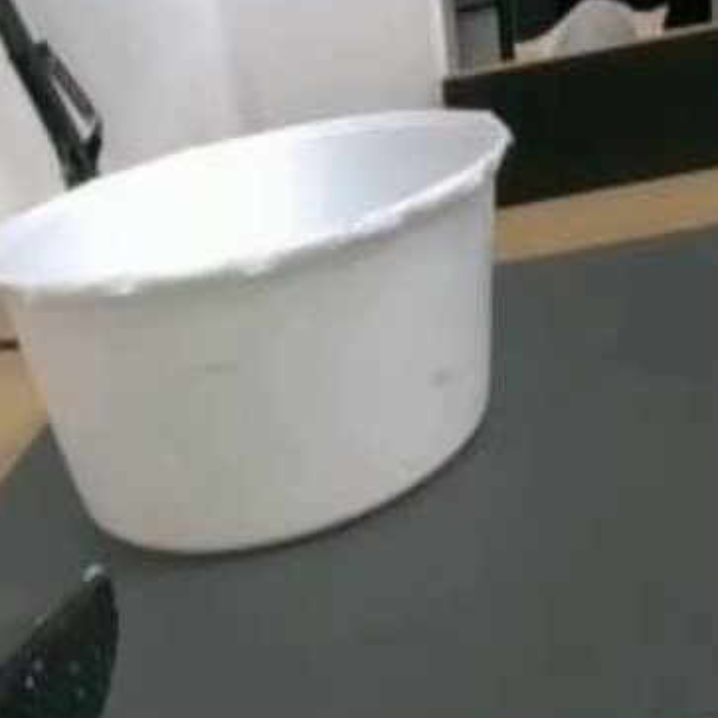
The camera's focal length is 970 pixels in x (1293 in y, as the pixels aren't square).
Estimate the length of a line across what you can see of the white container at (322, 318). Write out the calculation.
Real span: about 18.2 cm
Edges: (45, 403), (492, 266)
Span in pixels = sqrt((492 - 45)^2 + (403 - 266)^2) = 468 px
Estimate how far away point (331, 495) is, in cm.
37.5
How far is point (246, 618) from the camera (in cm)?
35.1
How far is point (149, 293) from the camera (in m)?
0.325
